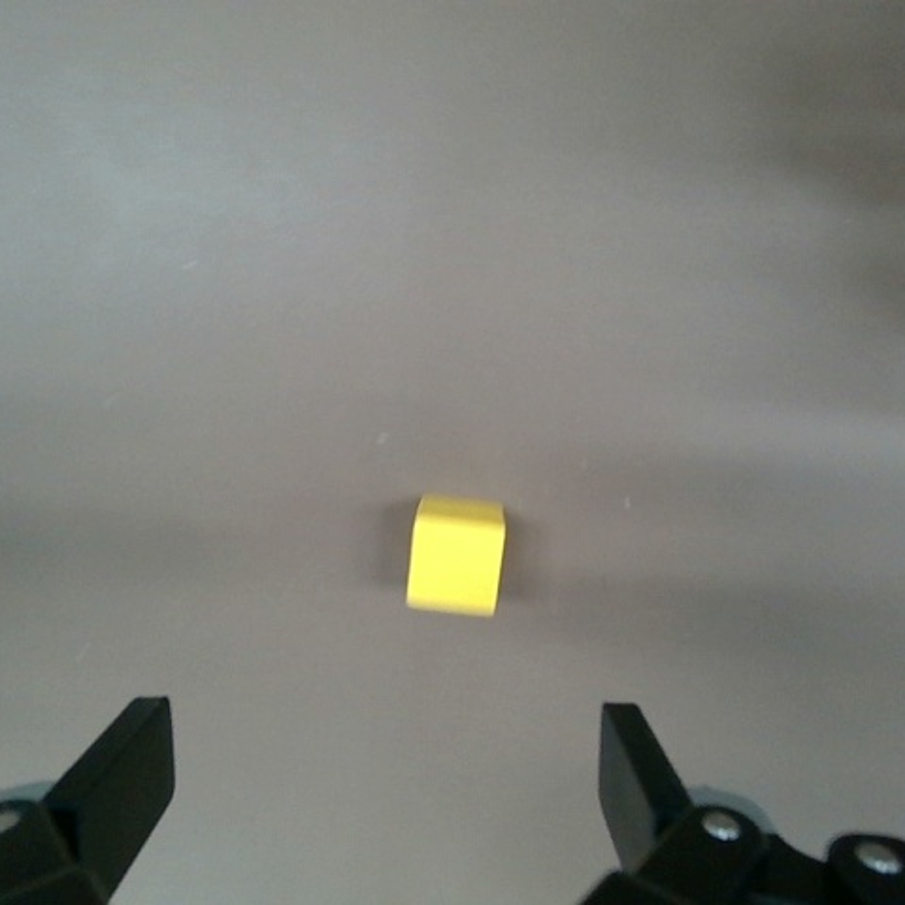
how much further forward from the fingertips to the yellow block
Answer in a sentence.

Measured along the approach axis, the fingertips are short of the yellow block by 9.2 in.

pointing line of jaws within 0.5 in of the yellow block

No

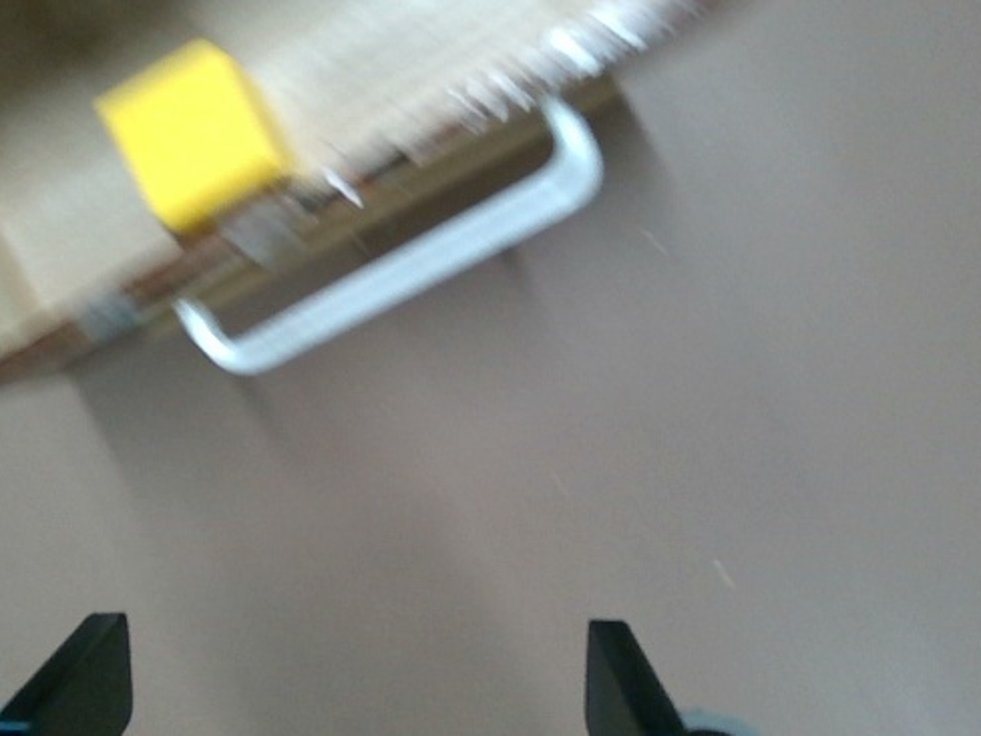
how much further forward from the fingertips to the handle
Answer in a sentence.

Measured along the approach axis, the fingertips are short of the handle by 5.6 in.

